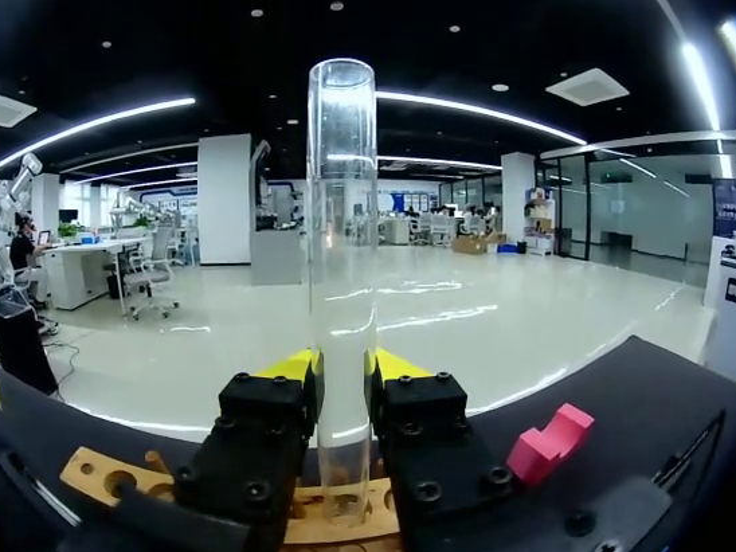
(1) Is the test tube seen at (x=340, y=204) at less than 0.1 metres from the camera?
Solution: Yes
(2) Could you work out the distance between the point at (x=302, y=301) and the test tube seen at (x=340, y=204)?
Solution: 3.14 metres
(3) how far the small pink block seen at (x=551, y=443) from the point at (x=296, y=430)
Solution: 0.22 metres
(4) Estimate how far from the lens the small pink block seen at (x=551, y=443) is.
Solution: 0.17 metres
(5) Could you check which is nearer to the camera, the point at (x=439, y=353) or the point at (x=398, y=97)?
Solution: The point at (x=439, y=353)
